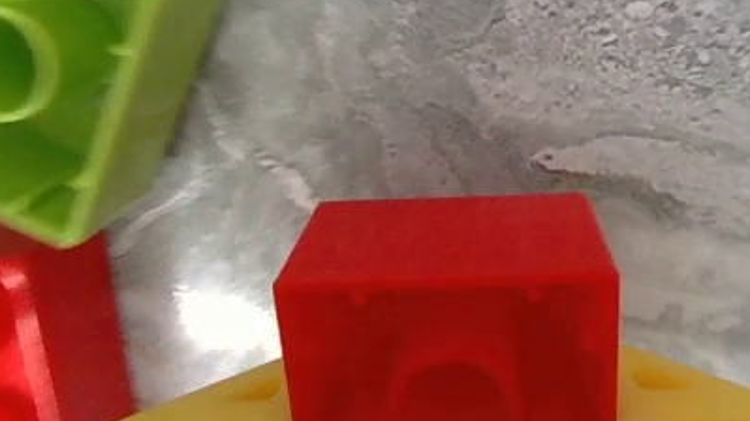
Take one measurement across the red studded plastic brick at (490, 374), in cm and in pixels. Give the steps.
True size ≈ 2.9 cm
Endpoints: (288, 379), (615, 372)
Size in pixels = √((615 - 288)² + (379 - 372)²) = 327 px
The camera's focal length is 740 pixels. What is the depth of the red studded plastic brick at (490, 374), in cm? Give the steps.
Distance from the camera = focal length × true size / size in pixels = 740 × 2.9 / 327 = 6.6 cm
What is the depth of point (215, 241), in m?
0.11
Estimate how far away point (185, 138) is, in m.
0.10
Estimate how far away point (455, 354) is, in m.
0.07
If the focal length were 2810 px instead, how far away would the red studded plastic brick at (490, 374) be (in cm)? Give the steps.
Distance from the camera = focal length × true size / size in pixels = 2810 × 2.9 / 327 = 24.9 cm
